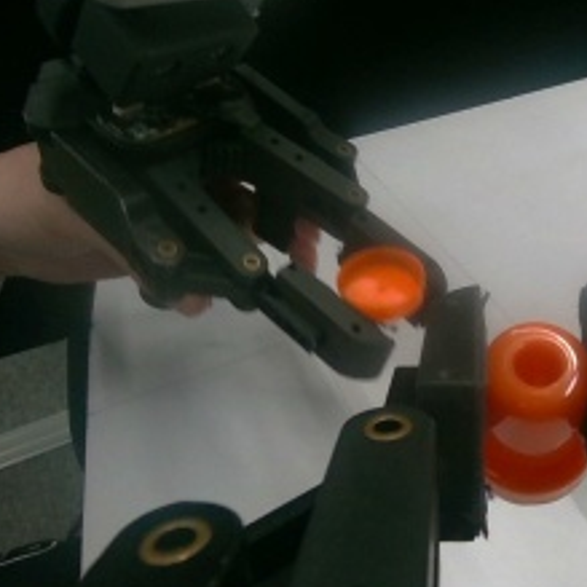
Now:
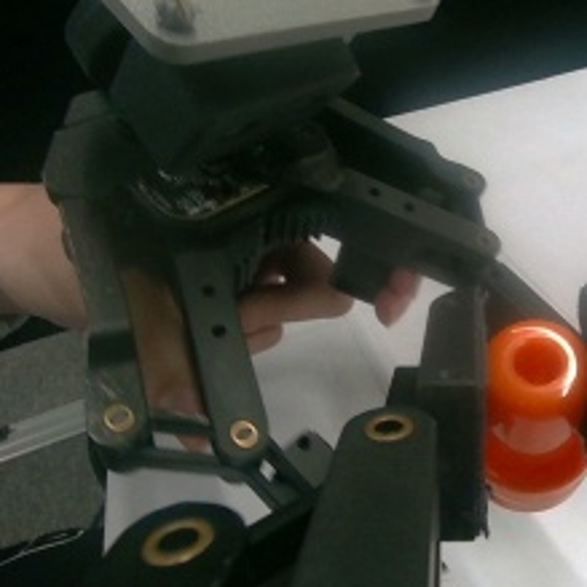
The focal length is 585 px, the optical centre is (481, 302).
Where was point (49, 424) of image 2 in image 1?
[21, 440]
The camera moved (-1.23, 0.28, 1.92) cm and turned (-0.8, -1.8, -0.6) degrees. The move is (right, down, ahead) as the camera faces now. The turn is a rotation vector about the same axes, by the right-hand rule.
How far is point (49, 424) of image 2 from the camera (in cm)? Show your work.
Match in image 1: (21, 440)
Lens distortion: small
Without the rotation = (21, 440) rotated by (0.8, 1.8, 0.6) degrees = (50, 424)
Disparity in x = 50 - 49 = 1 px, too small to triangulate
Depth by eye: about 116.7 cm
